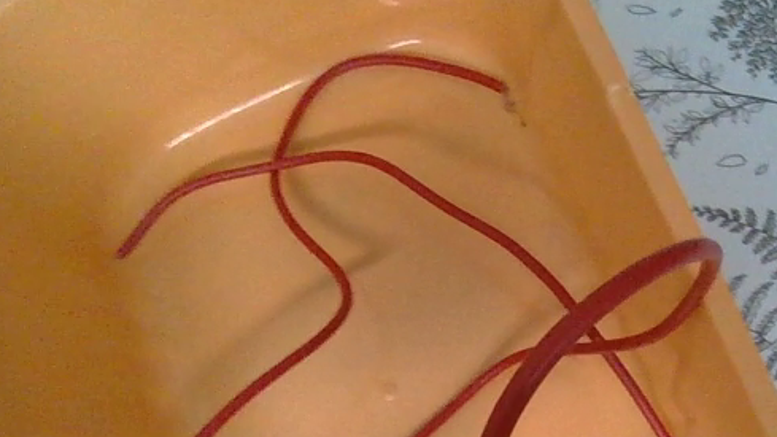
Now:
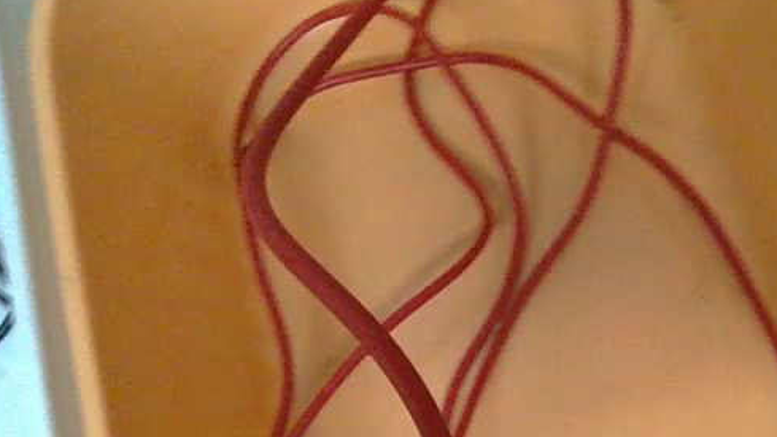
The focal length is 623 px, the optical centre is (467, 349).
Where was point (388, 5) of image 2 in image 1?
[258, 113]
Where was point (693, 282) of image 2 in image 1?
hidden
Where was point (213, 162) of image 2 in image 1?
[104, 262]
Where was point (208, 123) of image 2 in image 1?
[96, 225]
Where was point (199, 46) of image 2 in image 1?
[82, 156]
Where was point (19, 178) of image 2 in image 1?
out of view
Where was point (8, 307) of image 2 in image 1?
out of view
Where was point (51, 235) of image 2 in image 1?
out of view
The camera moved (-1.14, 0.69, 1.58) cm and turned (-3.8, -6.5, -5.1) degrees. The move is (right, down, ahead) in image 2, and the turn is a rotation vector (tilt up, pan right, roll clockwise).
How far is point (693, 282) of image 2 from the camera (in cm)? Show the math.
In image 1: hidden, so can't triangulate
Estimated depth ~ 16.3 cm
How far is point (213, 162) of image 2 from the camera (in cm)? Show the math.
In image 1: (104, 262)
Lens distortion: small
Corrected for the turn = (104, 262) rotated by (3.8, 6.5, 5.1) degrees = (200, 198)
Disparity in y = 198 - 162 = 36 px
Pixels from centre = 198 - 349 = -151 px
Depth = (focal length * move down - pixels from centre * move ahead) / disparity = (623 * 0.69 - (-151) * 1.58) / 36 = (429.87 - (-238.58)) / 36 = 668.45 / 36 = 18.6 cm
